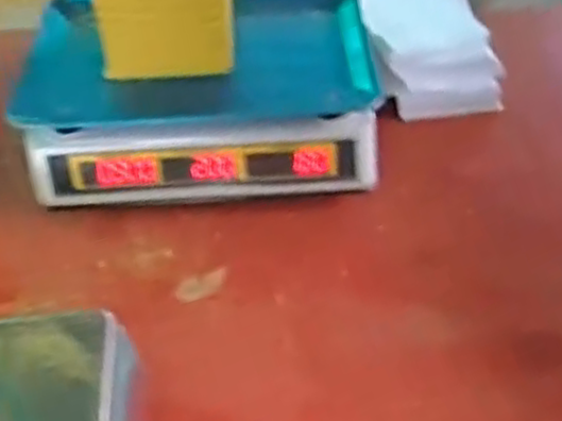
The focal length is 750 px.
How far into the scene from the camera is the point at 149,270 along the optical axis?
668 mm

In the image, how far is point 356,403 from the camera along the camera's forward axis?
564 mm

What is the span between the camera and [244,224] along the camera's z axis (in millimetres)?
705

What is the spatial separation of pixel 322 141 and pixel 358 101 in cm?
5.0

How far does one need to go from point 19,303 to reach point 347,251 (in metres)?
0.29

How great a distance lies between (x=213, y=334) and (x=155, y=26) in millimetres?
277

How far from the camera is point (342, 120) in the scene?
26.36 inches

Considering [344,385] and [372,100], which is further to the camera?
[372,100]

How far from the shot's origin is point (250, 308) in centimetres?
63.2

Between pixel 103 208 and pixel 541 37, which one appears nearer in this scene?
pixel 103 208

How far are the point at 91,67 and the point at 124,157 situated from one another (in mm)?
101

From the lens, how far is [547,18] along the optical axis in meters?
1.19

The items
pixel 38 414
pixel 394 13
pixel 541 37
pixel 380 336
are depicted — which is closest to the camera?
pixel 38 414

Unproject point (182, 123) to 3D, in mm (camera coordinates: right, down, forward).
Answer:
(-89, -78, 680)

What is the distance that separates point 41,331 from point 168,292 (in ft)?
0.53

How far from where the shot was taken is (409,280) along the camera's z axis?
643 millimetres

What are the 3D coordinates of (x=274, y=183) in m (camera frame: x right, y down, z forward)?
(-0.006, -0.025, 0.700)

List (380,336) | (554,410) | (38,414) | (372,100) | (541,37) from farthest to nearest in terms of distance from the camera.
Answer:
(541,37) → (372,100) → (380,336) → (554,410) → (38,414)

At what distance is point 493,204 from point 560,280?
103 millimetres

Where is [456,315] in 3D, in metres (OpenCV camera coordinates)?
(0.143, 0.085, 0.608)

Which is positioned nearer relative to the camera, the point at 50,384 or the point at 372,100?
the point at 50,384

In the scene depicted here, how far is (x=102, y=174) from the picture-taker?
69.1 cm

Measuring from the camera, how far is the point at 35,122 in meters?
0.68
